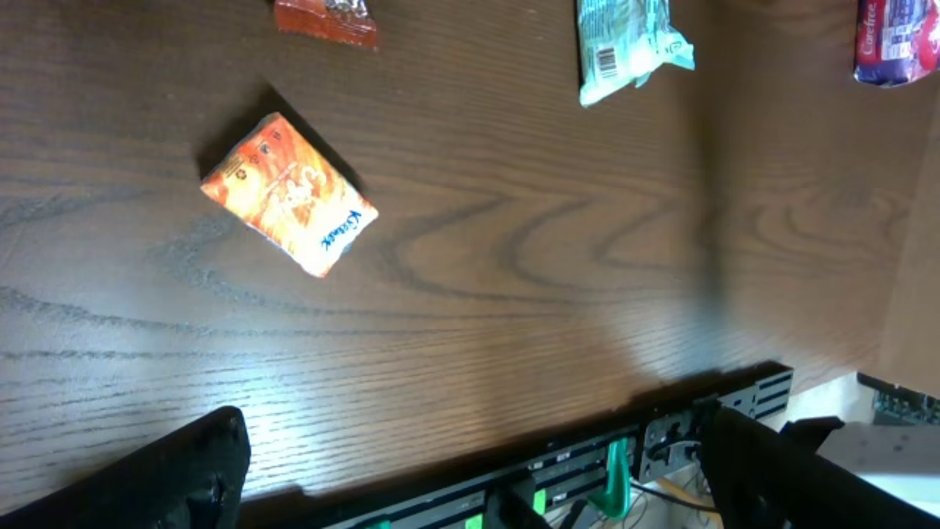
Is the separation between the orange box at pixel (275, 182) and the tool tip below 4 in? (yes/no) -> no
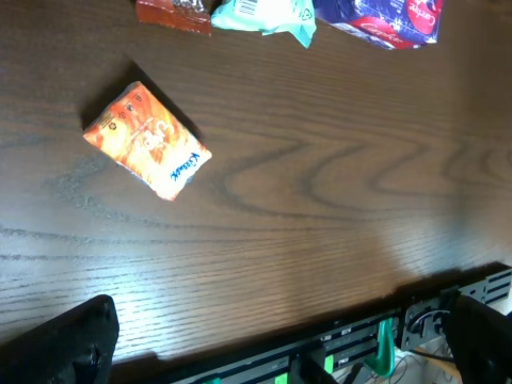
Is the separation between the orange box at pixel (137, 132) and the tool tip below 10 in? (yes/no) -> yes
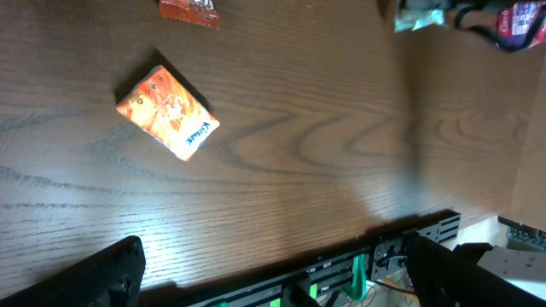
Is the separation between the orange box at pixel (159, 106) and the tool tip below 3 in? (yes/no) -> no
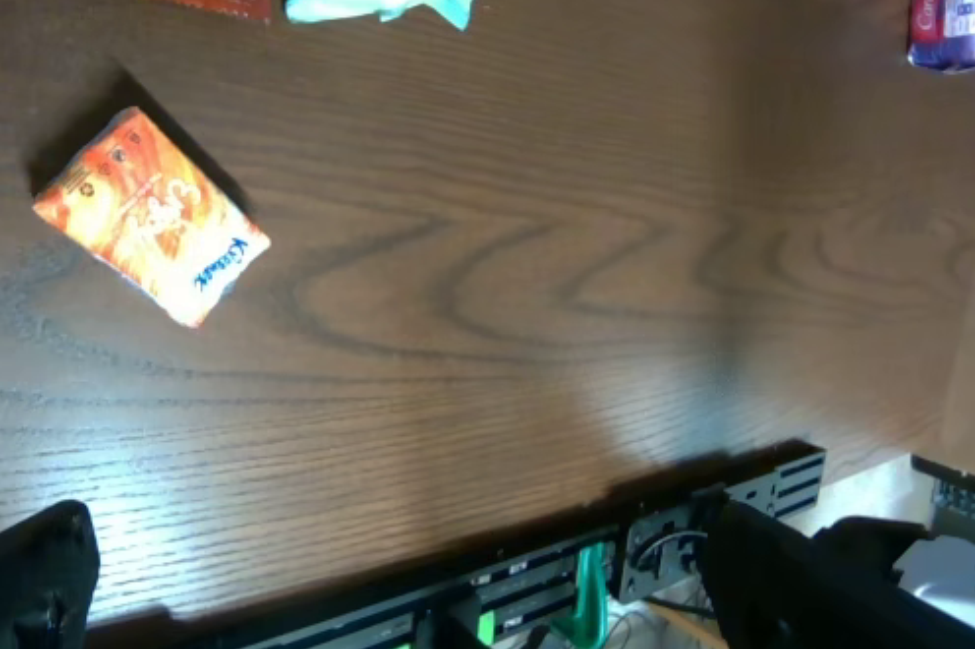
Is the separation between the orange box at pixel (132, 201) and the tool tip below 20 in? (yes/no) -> yes
